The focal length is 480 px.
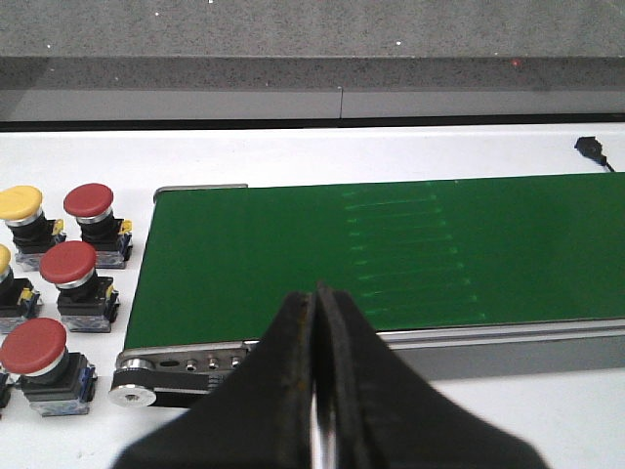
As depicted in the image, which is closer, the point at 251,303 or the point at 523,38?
the point at 251,303

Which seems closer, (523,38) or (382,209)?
(382,209)

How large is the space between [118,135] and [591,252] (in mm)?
510

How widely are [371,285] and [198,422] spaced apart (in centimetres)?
28.8

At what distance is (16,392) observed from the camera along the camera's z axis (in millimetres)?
355

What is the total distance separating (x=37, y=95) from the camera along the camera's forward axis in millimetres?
557

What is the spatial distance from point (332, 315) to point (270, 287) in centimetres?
24.5

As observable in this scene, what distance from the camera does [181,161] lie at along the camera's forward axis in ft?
1.799

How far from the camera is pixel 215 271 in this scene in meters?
0.351

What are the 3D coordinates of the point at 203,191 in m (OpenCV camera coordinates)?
(-0.094, -0.018, 0.410)

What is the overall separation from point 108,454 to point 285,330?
302mm

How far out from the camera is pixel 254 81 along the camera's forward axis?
1.810ft

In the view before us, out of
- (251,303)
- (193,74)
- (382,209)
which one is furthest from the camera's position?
(193,74)

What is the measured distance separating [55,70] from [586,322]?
1.848 feet

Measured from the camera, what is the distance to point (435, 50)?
541 millimetres

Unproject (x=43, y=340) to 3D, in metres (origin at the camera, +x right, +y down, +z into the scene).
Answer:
(-0.169, 0.080, 0.303)

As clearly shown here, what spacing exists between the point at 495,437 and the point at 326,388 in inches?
1.75

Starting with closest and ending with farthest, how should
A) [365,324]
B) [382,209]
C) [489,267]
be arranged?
[365,324] → [489,267] → [382,209]

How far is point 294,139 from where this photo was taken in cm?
58.3

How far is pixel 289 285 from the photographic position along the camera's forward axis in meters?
0.343

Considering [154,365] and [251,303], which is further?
[251,303]

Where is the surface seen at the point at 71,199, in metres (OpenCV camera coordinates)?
(-0.196, -0.011, 0.391)

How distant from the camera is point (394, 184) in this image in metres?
0.422
